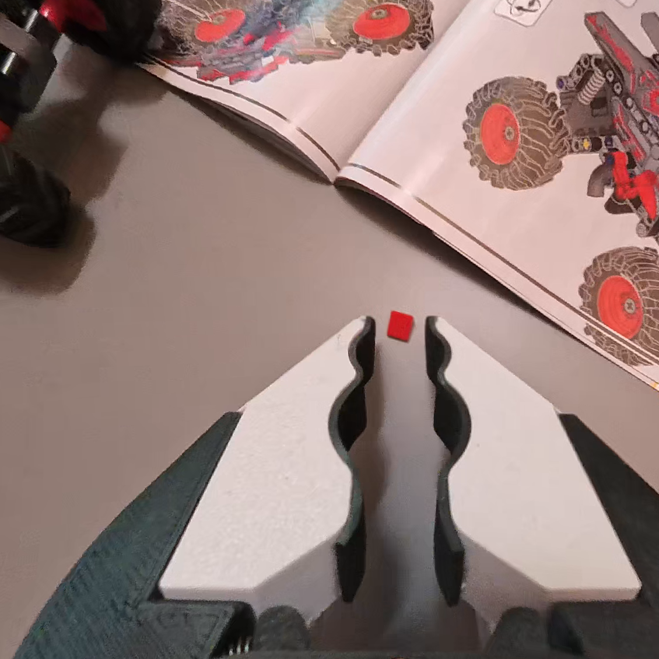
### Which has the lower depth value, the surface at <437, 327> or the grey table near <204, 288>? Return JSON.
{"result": "surface at <437, 327>"}

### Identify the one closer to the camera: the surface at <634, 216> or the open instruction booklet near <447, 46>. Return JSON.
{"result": "surface at <634, 216>"}

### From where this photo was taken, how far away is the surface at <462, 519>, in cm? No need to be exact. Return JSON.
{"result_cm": 7}

